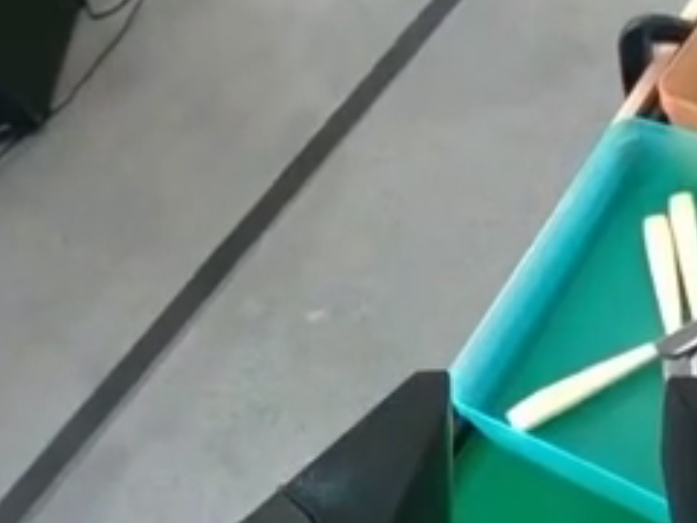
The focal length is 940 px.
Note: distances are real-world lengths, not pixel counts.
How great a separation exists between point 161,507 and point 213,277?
0.49m

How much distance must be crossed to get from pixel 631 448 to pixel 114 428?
4.751 feet

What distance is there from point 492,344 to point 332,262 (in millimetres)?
1311

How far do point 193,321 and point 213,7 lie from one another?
3.292 ft

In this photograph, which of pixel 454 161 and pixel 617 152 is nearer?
pixel 617 152

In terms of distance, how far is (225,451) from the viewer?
5.775ft

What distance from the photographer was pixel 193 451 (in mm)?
1785

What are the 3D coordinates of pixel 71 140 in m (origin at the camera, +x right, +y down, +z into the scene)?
(-0.680, -0.302, 2.454)

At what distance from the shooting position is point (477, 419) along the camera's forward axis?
23.65 inches

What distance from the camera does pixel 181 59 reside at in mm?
2493

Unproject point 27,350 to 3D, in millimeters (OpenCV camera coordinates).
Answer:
(-666, 186, 2090)

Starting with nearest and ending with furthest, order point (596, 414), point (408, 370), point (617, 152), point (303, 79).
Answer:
point (596, 414) < point (617, 152) < point (408, 370) < point (303, 79)

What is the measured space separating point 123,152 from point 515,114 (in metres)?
0.97

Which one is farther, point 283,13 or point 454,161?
point 283,13

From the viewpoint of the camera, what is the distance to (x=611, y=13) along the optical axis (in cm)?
205.4

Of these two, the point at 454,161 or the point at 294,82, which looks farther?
the point at 294,82

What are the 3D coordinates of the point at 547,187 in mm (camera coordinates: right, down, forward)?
(399, -147, 1839)

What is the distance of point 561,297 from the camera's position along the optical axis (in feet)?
2.19

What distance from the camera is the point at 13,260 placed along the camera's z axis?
227.3 centimetres

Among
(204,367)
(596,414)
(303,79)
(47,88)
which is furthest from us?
(47,88)

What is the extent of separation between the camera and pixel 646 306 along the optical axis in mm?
639

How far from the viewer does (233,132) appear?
7.408ft

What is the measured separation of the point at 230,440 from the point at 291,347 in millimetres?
208
